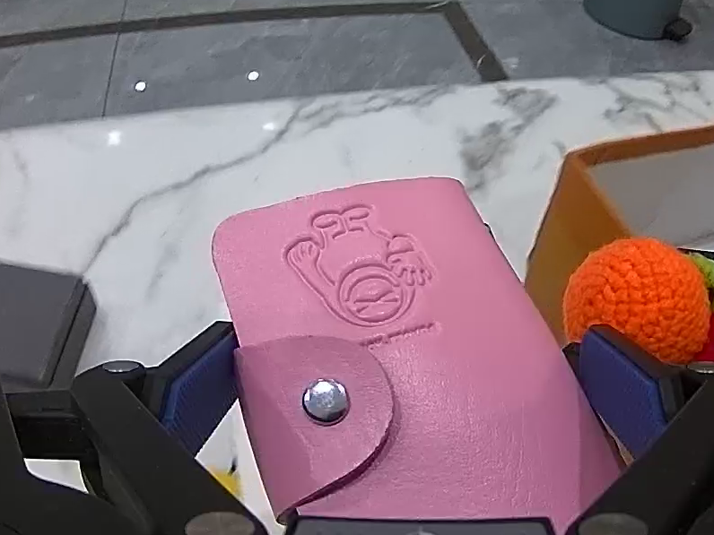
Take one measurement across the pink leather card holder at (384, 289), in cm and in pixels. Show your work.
Physical size ~ 6.5 cm
Edges: (242, 404), (554, 339)
Apparent size = sqrt((554 - 242)**2 + (404 - 339)**2) = 319 px
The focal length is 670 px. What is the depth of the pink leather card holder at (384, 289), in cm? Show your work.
Depth = focal length * physical size / apparent size = 670 * 6.5 / 319 = 13.7 cm
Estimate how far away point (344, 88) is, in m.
1.23
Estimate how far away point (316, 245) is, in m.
0.15
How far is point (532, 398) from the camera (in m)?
0.13
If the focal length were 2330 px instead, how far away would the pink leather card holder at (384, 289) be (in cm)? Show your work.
Depth = focal length * physical size / apparent size = 2330 * 6.5 / 319 = 47.5 cm
